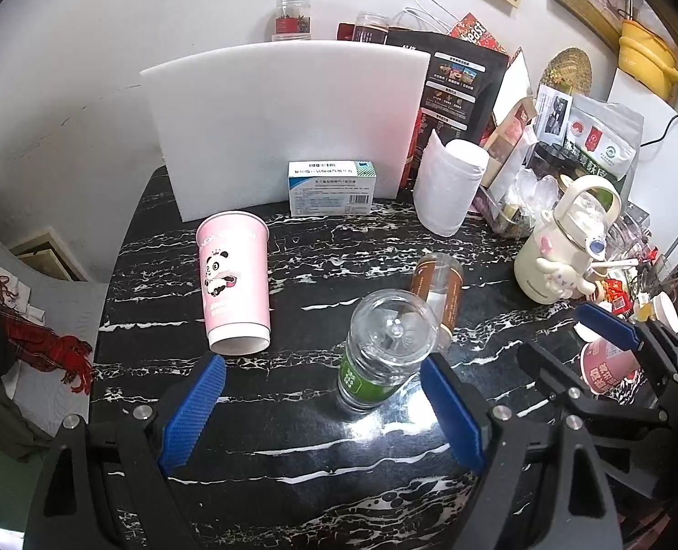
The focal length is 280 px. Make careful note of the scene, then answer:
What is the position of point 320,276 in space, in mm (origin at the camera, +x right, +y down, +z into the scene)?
(-23, 2, 356)

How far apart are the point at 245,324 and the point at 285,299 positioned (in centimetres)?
9.3

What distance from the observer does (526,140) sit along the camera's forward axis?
0.332 m

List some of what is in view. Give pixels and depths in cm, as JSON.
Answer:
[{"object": "pink cup", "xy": [233, 281], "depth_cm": 25.5}, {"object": "white foam board", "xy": [282, 118], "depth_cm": 32.0}, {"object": "green label", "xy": [365, 385], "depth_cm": 19.3}, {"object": "white cylinder", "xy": [449, 187], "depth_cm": 35.5}]

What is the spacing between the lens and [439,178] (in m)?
0.359

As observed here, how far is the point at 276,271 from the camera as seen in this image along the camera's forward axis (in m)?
0.356

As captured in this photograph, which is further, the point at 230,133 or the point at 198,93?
the point at 230,133

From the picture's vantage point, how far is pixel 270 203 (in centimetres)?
43.5

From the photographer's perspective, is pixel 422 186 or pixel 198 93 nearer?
pixel 198 93

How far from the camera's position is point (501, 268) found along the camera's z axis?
0.388 metres

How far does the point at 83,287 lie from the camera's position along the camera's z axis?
24.16 inches

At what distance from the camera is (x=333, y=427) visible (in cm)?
24.7

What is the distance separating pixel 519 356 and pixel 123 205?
2.680 ft

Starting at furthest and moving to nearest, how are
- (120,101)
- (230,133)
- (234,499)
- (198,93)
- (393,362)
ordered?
(120,101) → (230,133) → (198,93) → (234,499) → (393,362)

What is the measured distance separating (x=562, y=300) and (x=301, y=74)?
20.18 inches

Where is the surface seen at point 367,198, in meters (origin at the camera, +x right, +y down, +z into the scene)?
(0.042, -0.114, 0.405)

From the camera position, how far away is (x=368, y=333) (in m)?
0.169

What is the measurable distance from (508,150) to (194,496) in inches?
25.18
